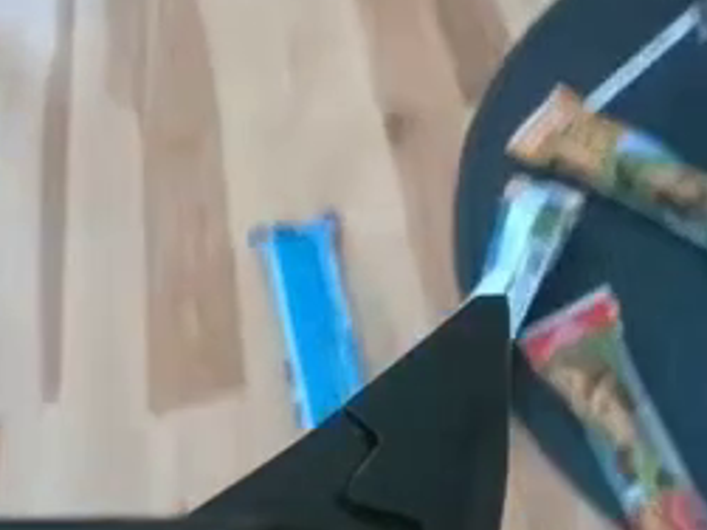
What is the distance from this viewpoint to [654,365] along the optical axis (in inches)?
14.57

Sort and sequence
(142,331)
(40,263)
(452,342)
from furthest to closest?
(40,263), (142,331), (452,342)

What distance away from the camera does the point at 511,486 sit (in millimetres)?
369

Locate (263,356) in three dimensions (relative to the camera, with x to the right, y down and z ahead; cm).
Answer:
(-3.9, 4.1, 44.1)

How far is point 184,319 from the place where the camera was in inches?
18.34

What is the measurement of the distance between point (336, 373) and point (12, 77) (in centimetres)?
32.7

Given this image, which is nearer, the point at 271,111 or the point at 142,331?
the point at 142,331

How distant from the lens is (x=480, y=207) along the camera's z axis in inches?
17.26

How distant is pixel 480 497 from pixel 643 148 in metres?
0.340

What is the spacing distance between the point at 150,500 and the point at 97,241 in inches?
5.91

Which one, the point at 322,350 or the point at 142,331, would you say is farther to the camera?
the point at 142,331

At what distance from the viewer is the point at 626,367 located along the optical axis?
363 mm

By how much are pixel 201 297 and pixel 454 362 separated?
39.1cm

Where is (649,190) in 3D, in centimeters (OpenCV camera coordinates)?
(12.9, -3.2, 38.6)

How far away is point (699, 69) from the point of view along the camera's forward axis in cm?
43.3

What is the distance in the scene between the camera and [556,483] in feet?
1.193

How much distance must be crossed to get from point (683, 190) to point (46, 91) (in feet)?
1.294

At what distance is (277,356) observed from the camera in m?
0.438

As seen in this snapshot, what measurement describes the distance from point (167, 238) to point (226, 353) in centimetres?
8.2

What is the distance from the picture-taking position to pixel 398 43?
51.3 centimetres

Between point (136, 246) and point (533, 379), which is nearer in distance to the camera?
point (533, 379)

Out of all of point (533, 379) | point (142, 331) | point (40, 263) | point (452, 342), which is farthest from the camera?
point (40, 263)

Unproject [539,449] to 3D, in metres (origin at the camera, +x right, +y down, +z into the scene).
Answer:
(0.076, 0.075, 0.372)
